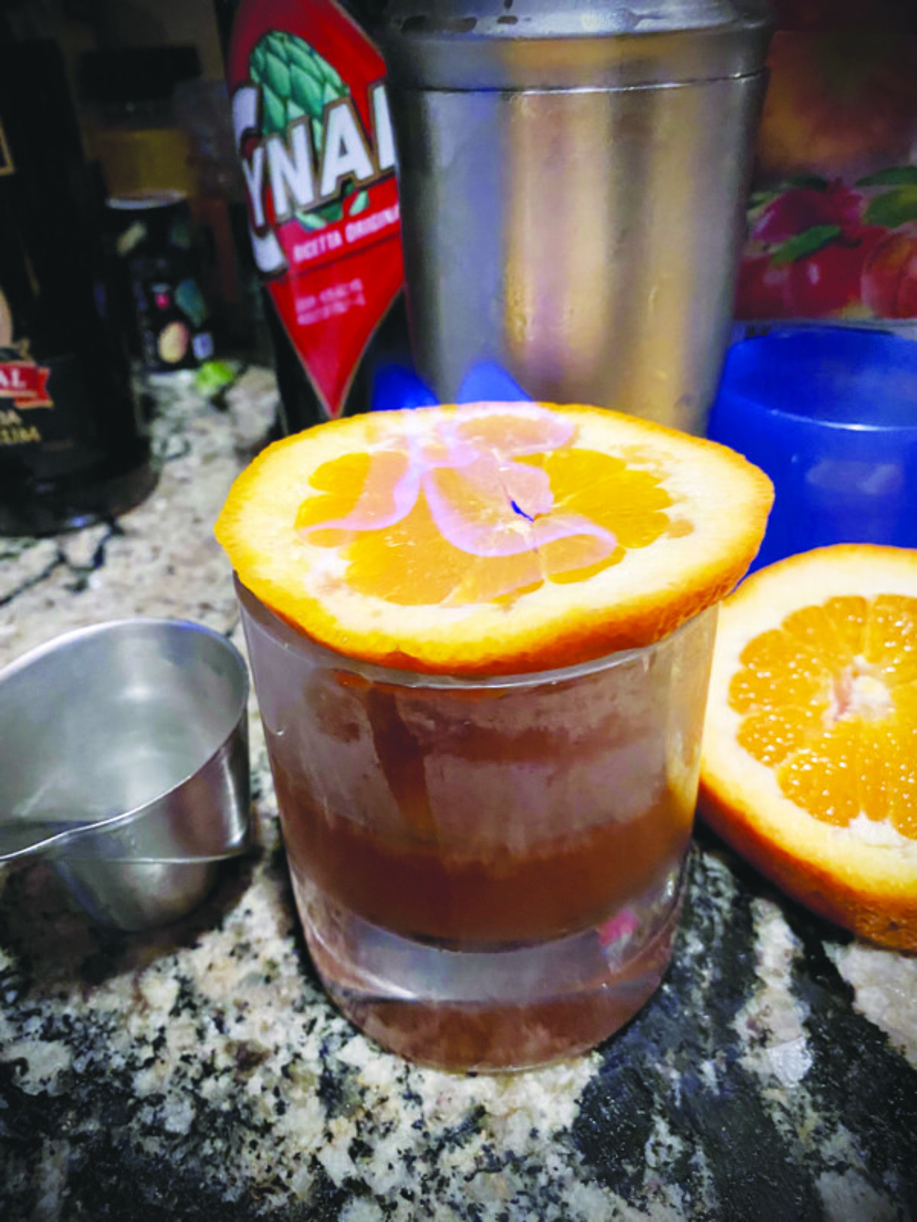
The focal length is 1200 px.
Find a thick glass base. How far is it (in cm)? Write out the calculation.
Position in the image: (492, 982)
Edges: (327, 986), (661, 976)
Size in pixels = sqrt((661 - 327)^2 + (986 - 976)^2) = 334 px
Actual size ≈ 6.2 cm
Depth = focal length * actual size / size in pixels = 1200 * 6.2 / 334 = 22.3 cm
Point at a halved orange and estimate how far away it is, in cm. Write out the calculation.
Position in the image: (492, 532)
Edges: (217, 536), (763, 527)
Size in pixels = sqrt((763 - 217)^2 + (536 - 527)^2) = 546 px
Actual size ≈ 8.8 cm
Depth = focal length * actual size / size in pixels = 1200 * 8.8 / 546 = 19.3 cm
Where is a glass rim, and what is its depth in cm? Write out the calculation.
Position in the image: (440, 678)
Edges: (243, 614), (716, 610)
Size in pixels = sqrt((716 - 243)^2 + (614 - 610)^2) = 473 px
Actual size ≈ 7.1 cm
Depth = focal length * actual size / size in pixels = 1200 * 7.1 / 473 = 18.0 cm
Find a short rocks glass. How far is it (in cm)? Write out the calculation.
Position in the image: (486, 837)
Edges: (266, 732), (674, 924)
Size in pixels = sqrt((674 - 266)^2 + (924 - 732)^2) = 451 px
Actual size ≈ 7.5 cm
Depth = focal length * actual size / size in pixels = 1200 * 7.5 / 451 = 20.0 cm
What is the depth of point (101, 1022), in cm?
23.3
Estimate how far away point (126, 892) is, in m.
0.235
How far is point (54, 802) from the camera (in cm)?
27.3
